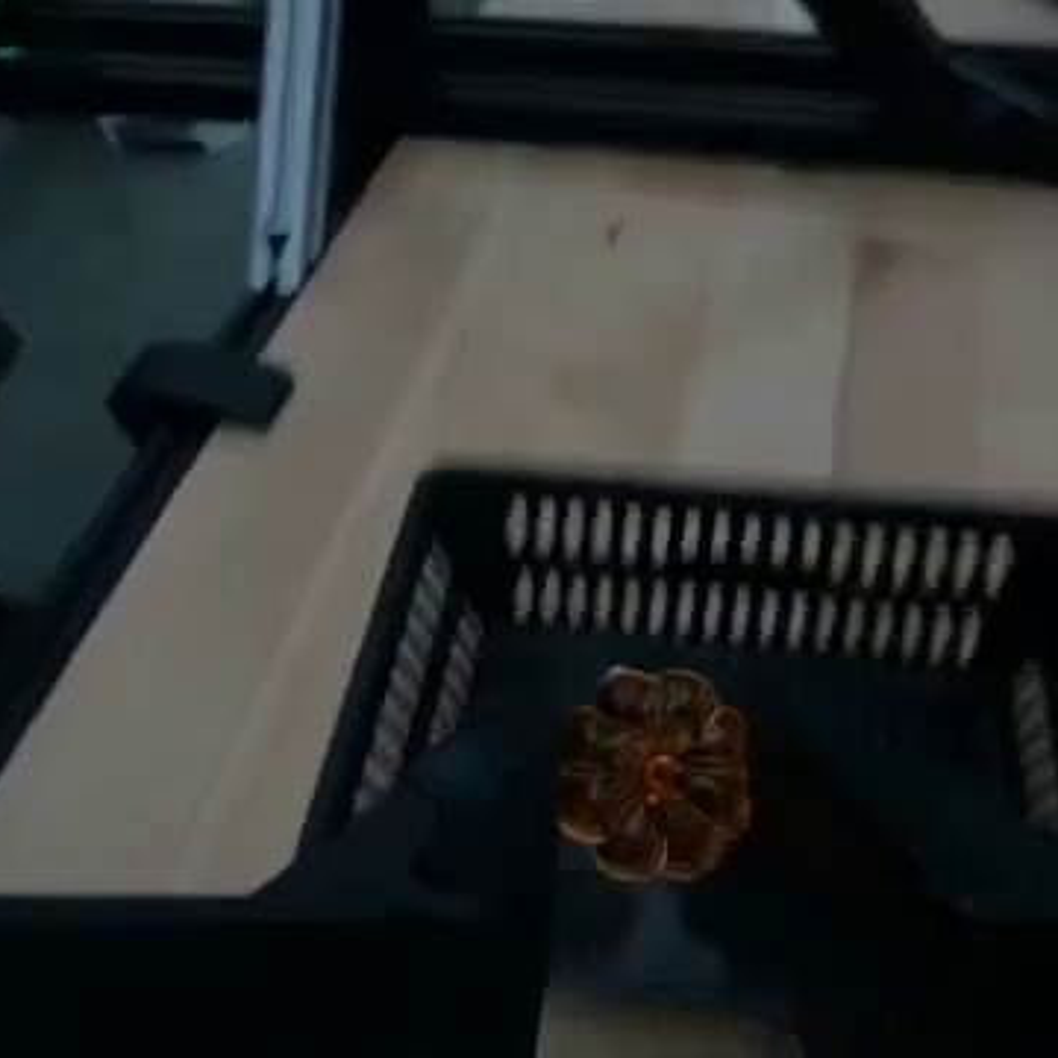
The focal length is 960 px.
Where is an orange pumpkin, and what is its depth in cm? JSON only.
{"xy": [650, 753], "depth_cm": 11.0}
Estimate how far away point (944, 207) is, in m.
0.370
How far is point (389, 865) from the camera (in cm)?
6.1
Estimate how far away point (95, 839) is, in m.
0.234
